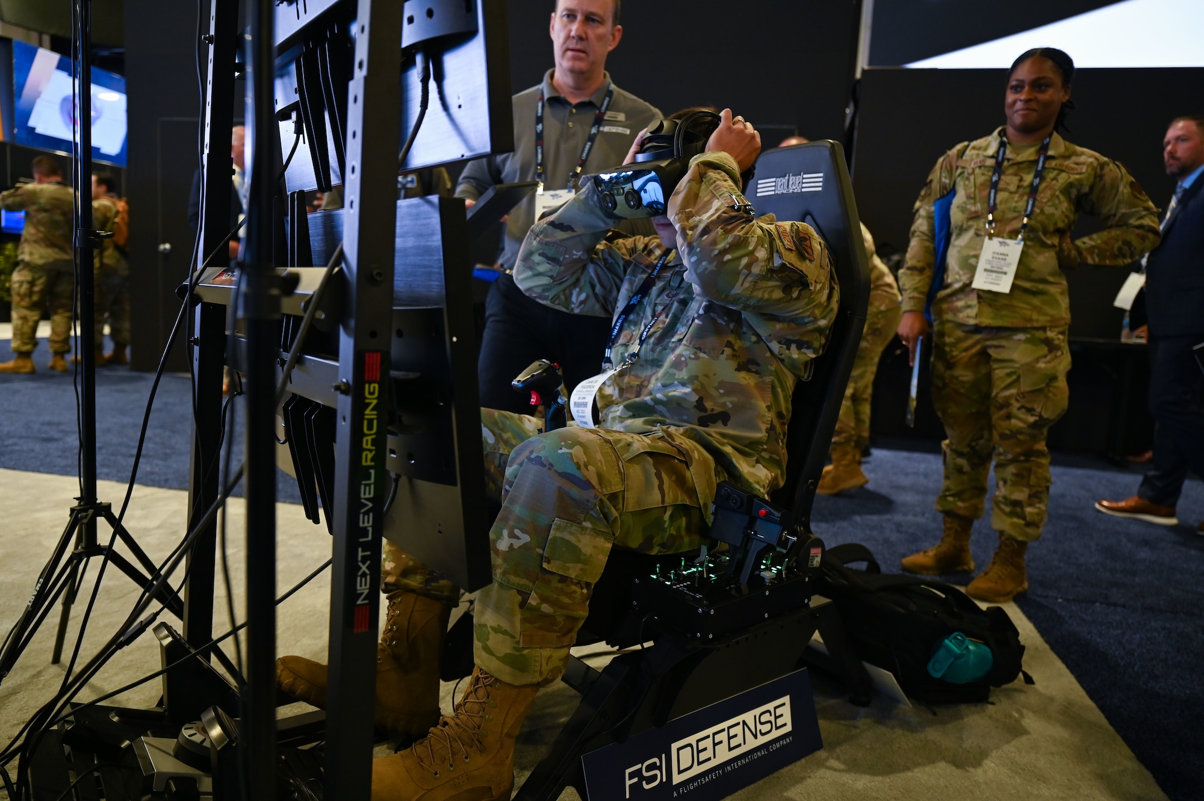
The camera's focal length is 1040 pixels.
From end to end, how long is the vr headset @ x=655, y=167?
0.26m.
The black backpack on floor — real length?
Maybe 0.50m.
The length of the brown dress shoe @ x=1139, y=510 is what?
around 0.33m
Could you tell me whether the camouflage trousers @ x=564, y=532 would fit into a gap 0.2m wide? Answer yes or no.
No.
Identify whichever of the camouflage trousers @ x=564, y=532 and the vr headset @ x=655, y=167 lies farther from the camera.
The more distant is the vr headset.
